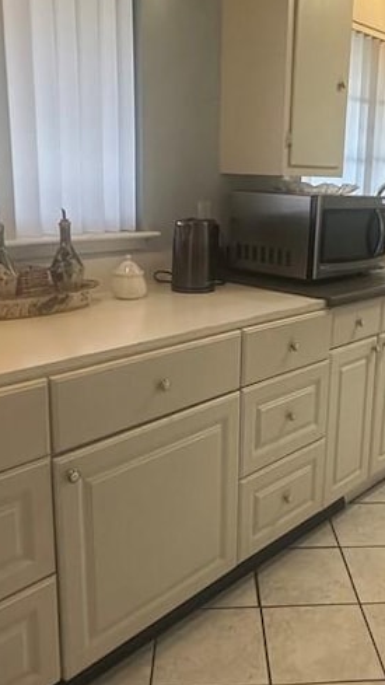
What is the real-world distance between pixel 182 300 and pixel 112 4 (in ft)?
3.25

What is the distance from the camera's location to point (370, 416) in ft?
7.82

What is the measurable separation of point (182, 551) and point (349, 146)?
2.24 meters

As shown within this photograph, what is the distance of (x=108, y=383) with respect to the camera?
144 cm

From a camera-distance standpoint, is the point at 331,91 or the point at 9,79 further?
the point at 331,91

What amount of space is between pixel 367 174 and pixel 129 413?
7.57ft

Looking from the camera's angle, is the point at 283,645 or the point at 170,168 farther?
the point at 170,168

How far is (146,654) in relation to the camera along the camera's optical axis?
1776mm

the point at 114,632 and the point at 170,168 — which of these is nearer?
the point at 114,632

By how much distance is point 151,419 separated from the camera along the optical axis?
61.5 inches

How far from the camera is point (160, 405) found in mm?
1569

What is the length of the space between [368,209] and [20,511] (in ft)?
5.30

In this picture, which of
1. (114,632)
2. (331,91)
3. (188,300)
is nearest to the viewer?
(114,632)

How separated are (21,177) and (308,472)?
53.1 inches

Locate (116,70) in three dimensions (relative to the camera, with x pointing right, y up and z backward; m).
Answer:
(-0.24, 0.91, -2.04)

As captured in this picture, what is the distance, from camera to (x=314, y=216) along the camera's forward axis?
2.05m

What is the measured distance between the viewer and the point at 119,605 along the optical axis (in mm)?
1619

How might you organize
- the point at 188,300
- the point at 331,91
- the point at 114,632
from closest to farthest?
1. the point at 114,632
2. the point at 188,300
3. the point at 331,91

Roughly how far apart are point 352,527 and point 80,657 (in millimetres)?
1191

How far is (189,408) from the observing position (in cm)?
165

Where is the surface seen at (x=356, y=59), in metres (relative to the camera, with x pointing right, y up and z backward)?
(0.84, 1.44, -2.98)

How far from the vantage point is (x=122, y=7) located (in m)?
2.04

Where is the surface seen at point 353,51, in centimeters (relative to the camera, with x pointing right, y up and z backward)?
(83, 148, -296)
